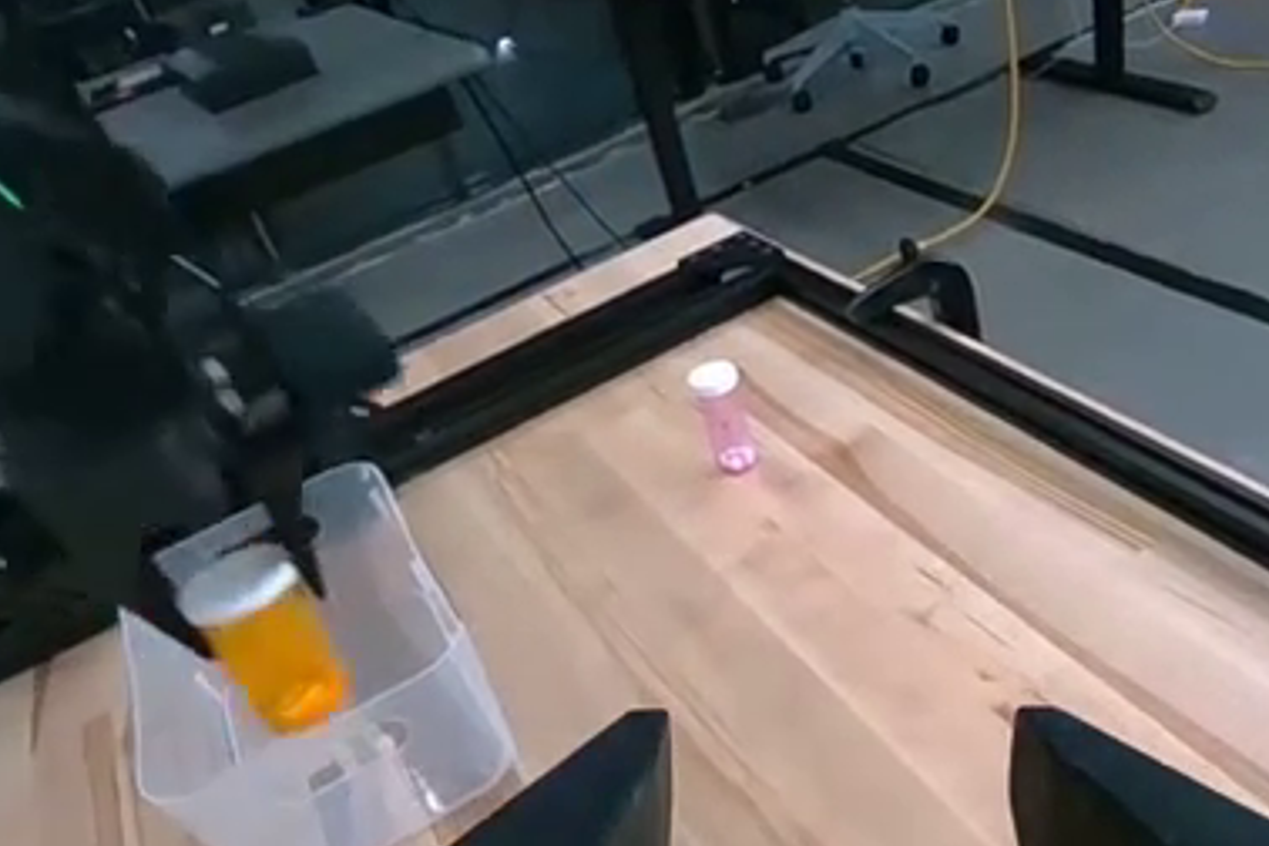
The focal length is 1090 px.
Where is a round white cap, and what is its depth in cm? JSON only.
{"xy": [243, 579], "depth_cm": 37.1}
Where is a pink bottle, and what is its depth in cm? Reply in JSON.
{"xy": [713, 381], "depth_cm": 60.3}
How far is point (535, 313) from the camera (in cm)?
85.8
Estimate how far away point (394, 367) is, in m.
0.413
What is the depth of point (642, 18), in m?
2.521
